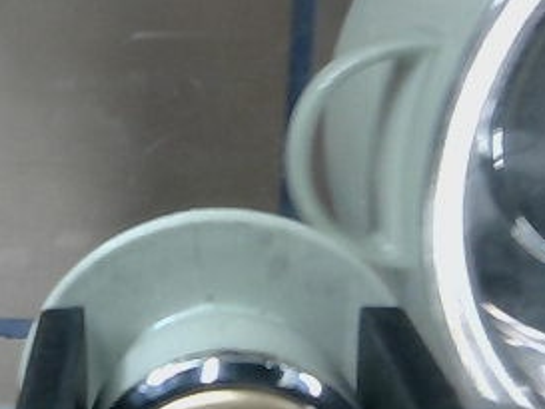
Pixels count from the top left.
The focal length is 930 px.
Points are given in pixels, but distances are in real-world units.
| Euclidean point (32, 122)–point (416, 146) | 0.177 m. |
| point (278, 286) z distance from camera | 0.147 m. |
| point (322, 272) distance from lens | 0.149 m. |
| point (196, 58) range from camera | 0.378 m. |
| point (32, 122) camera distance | 0.376 m. |
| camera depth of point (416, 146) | 0.266 m. |
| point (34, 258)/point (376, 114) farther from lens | Point (34, 258). |
